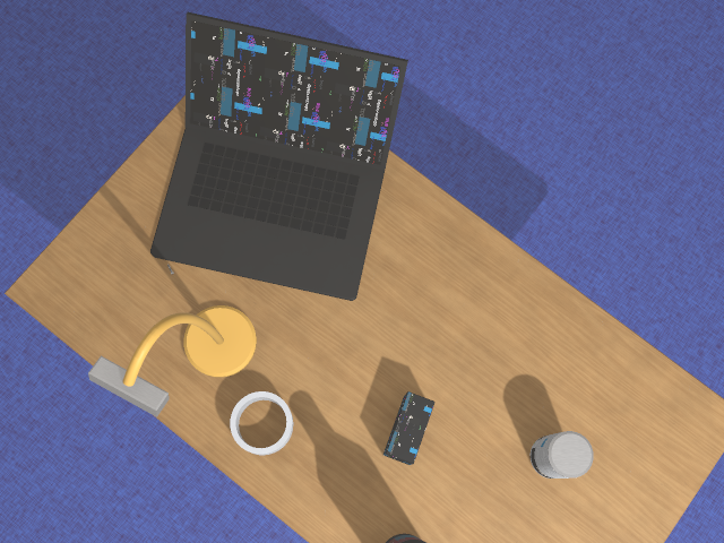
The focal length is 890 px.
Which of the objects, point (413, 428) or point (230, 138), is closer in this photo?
point (413, 428)

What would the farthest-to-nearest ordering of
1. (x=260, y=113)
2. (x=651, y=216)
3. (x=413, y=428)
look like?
(x=651, y=216)
(x=260, y=113)
(x=413, y=428)

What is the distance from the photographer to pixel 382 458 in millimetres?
1373

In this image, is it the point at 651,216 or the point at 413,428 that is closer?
the point at 413,428

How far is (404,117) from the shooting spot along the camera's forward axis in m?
2.518

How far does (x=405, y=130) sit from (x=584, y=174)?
520 mm

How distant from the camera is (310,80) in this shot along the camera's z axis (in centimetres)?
137.3

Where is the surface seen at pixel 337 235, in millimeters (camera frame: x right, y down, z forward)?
(-40, -58, 1441)

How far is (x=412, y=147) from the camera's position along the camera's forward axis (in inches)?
98.32

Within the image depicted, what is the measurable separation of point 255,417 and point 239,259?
254mm

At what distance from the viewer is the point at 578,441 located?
1.270 metres

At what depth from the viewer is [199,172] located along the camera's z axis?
57.33 inches

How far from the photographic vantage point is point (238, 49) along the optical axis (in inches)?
53.35

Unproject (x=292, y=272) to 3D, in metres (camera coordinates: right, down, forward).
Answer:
(-0.112, 0.001, 1.424)

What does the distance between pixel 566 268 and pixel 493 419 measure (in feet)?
3.683

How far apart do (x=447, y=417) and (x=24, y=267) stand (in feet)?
4.751

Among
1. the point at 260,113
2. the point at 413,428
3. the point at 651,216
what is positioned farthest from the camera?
the point at 651,216

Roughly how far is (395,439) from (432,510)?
0.143m

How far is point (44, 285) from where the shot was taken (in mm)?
1415

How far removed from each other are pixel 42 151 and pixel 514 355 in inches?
62.93

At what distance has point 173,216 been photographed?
143.8 centimetres

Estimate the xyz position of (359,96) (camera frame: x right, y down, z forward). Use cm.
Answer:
(-0.4, -27.2, 137.9)
